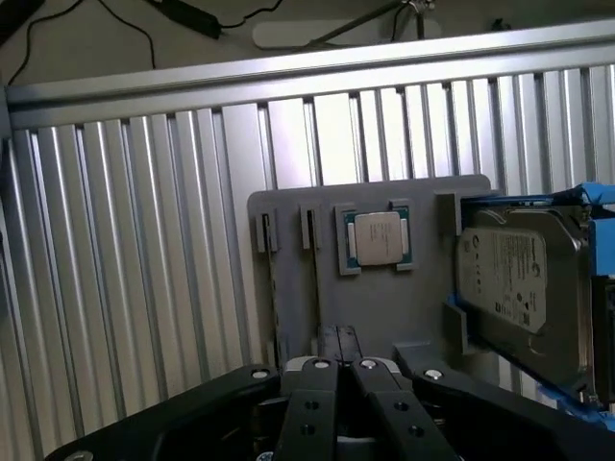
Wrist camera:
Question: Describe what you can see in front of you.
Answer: A grey plastic fixture sits on a ribbed metal surface, with a square computer processor resting in a holder on it. To the right, a hard drive sits in a blue frame, and dark gripper fingers reach in from the bottom. Some black cables lie on the surface beyond the metal edge.

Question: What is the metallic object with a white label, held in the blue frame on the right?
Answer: It is a hard drive.

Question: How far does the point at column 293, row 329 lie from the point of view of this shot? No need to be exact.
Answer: Roughly 327 millimeters from the viewpoint.

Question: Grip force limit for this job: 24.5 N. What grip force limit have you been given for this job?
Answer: The grip force limit is 24.5 N.

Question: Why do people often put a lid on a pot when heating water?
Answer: A lid traps heat and steam, so the water boils sooner and uses less energy.

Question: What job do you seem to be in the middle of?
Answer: I seem to be handling computer parts at a grey fixture, perhaps to pick them up or put them in place.

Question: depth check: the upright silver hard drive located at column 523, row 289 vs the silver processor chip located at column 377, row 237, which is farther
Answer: The silver processor chip, it's more distant.

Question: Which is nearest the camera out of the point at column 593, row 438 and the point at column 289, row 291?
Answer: Pretty sure it's the point at column 593, row 438.

